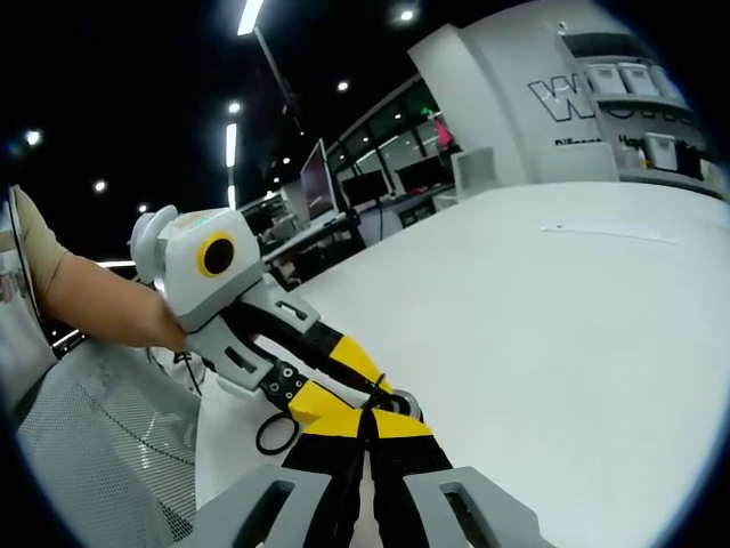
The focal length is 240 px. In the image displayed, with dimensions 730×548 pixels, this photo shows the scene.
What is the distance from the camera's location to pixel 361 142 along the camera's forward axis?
3.836 metres

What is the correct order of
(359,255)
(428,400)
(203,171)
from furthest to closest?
(203,171) > (359,255) > (428,400)

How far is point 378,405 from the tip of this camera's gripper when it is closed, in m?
0.018

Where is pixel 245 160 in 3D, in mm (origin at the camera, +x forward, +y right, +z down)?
(3212, -2030, -2153)

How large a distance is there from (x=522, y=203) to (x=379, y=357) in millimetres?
592

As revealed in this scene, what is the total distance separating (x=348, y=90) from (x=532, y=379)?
12.380 ft

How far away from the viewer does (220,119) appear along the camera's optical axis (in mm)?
1874

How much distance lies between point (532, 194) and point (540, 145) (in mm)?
1778

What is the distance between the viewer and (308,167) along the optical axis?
765mm

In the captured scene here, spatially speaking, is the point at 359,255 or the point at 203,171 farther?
the point at 203,171

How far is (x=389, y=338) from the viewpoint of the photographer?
0.240 metres

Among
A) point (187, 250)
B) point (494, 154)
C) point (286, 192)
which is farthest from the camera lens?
point (286, 192)

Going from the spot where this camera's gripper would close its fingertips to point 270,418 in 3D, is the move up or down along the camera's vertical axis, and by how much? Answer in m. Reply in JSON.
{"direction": "down", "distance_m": 0.054}

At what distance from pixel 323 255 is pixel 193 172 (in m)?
2.440

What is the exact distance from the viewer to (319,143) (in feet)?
1.997

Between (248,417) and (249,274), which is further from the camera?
(248,417)

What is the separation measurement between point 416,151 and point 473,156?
2.129 metres

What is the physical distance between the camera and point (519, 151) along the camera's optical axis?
161.3 cm

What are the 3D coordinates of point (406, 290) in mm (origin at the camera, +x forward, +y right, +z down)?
(325, 52, 0)

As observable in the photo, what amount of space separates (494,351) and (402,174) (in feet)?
11.474

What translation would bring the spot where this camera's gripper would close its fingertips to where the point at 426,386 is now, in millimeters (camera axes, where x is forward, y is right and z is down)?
(39, 38, 9)

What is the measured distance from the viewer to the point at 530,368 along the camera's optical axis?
13.4 cm

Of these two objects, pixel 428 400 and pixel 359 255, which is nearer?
pixel 428 400

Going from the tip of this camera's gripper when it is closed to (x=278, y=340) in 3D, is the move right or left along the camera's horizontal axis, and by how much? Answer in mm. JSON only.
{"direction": "left", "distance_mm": 69}

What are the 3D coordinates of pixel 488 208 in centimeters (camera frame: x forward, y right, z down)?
(60.0, 34.3, -23.4)

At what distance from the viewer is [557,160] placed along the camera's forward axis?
0.685 meters

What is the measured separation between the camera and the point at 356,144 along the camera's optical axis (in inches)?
154.45
